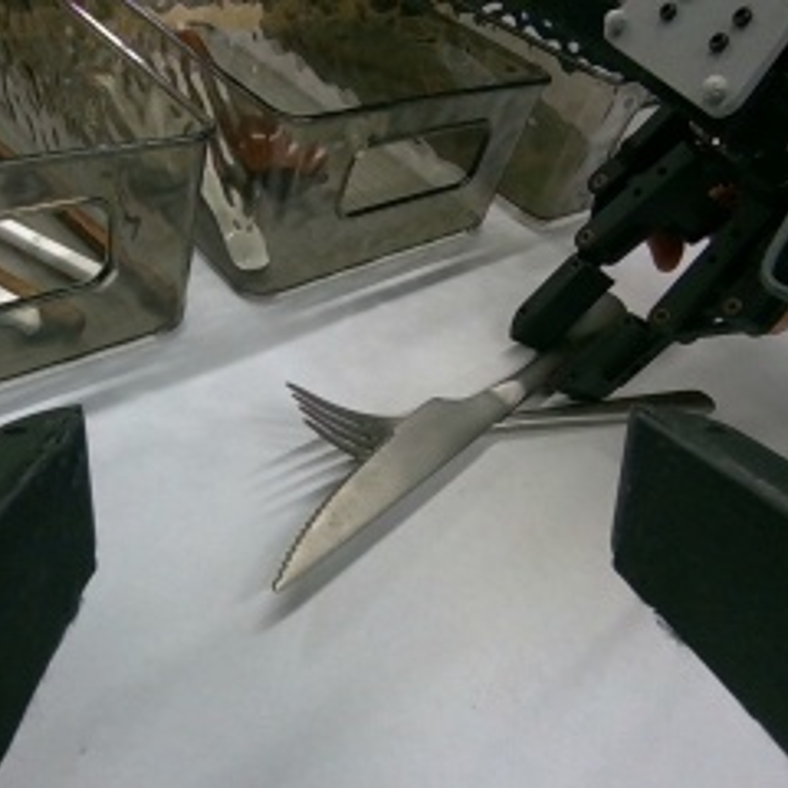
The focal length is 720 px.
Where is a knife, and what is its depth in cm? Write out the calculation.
Location: (444, 425)
Edges: (418, 407), (453, 455)
Size in the image = √((453 - 418)² + (455 - 407)²) = 59 px
Physical size ≈ 2.0 cm
Distance from the camera = focal length · physical size / size in the image = 720 · 2.0 / 59 = 24.4 cm
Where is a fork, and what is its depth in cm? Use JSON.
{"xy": [349, 428], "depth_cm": 24.1}
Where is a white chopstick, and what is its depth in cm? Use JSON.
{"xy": [60, 254], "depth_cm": 26.1}
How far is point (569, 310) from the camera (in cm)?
28.0
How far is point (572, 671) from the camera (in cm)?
19.7
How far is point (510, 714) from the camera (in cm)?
18.5
